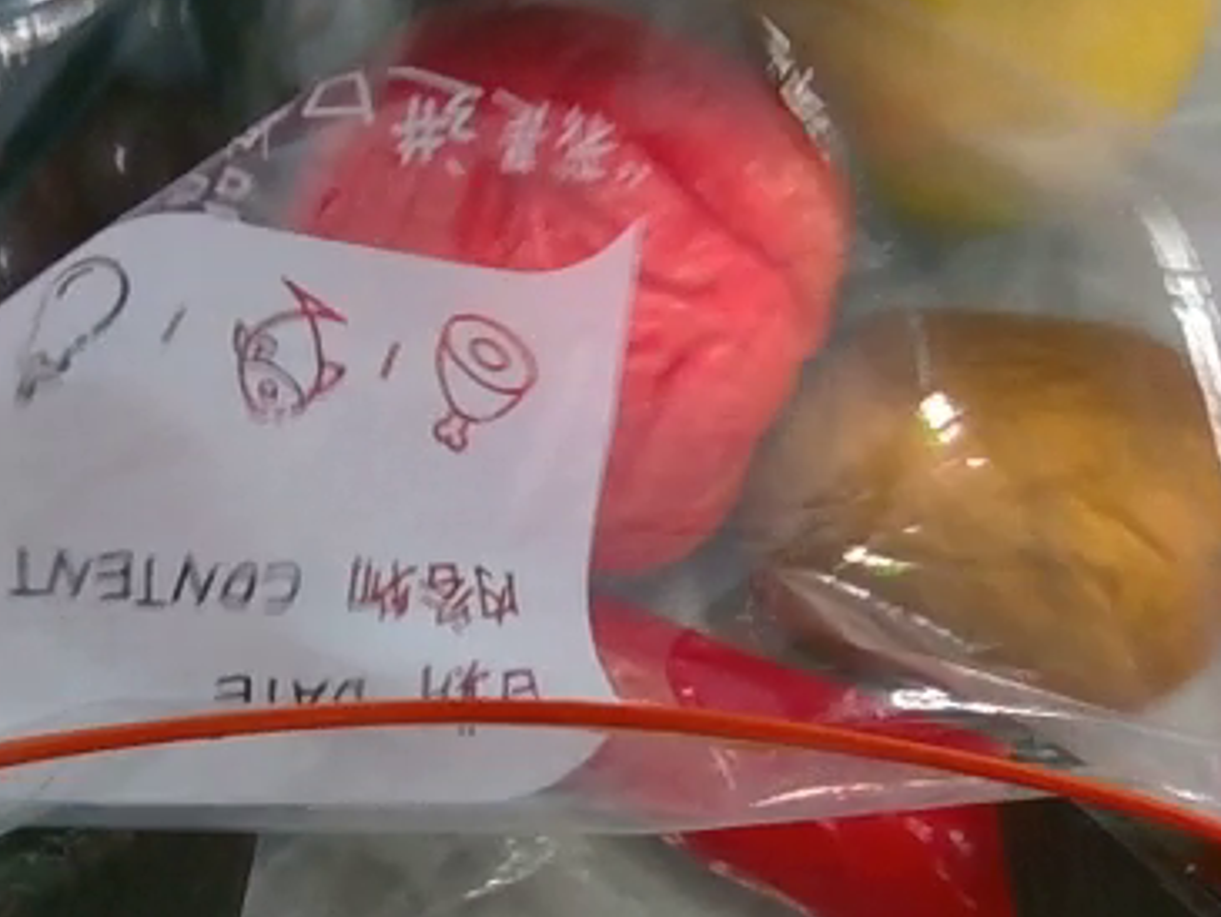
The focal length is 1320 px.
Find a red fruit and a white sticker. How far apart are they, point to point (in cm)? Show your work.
Red fruit: at (667, 138), depth ≈ 14.3 cm
White sticker: at (235, 463), depth ≈ 11.5 cm
Offset in the image plane ≈ 5.4 cm
Depth offset = 14.3 - 11.5 = 2.8 cm
Total distance = √(offset in the image plane² + depth offset²) = √(5.4² + 2.8²) = 6.1 cm
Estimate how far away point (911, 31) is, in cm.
16.8
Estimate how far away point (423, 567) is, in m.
0.118
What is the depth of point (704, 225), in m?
0.142
